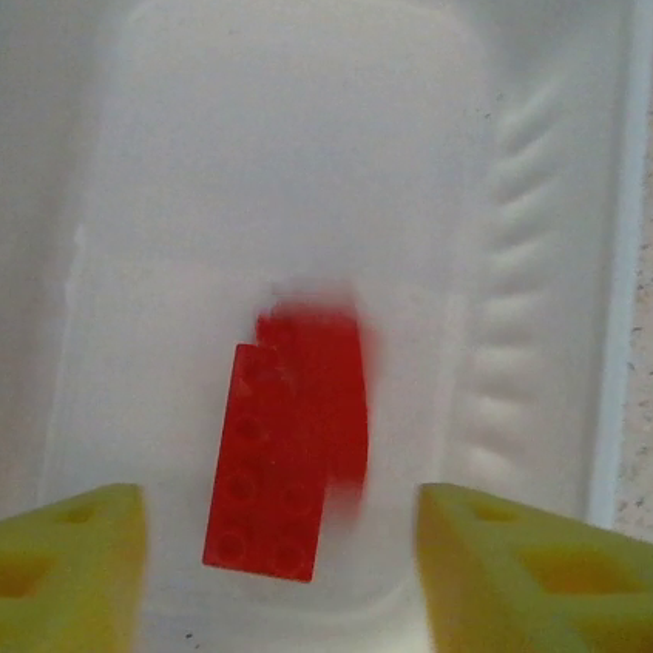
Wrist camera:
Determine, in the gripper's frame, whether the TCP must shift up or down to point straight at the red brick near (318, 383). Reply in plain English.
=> It's down.
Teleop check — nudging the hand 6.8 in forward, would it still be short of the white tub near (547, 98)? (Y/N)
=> N.
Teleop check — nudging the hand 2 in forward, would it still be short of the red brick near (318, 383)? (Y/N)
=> Y.
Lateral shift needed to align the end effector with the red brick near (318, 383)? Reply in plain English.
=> It's 0.5 in to the right.
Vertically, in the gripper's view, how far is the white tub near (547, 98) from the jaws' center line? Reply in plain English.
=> Should be 1.8 in up.
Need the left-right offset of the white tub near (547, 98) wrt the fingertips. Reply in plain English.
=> About 3.1 in to the right, I think.
